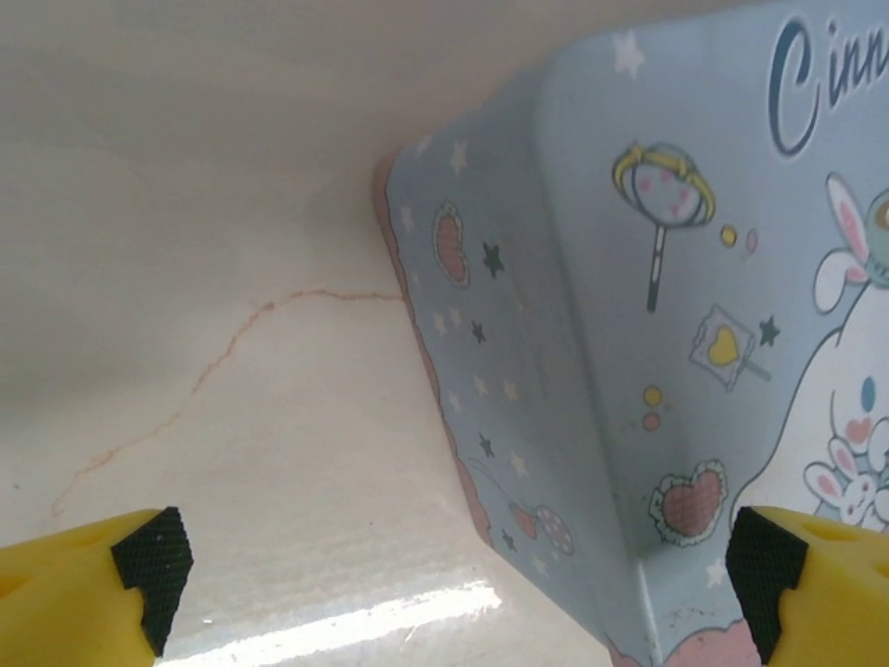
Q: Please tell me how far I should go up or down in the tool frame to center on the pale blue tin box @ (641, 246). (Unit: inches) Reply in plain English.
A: Go 1.9in up.
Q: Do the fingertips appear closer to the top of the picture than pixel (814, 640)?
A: Yes.
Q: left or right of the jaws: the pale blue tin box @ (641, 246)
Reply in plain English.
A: Right, I think.
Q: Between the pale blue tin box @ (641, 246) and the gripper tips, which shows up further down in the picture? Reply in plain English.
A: The gripper tips are further down in the picture.
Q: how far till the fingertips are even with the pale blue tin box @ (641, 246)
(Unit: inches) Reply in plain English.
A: 0.4in ahead.
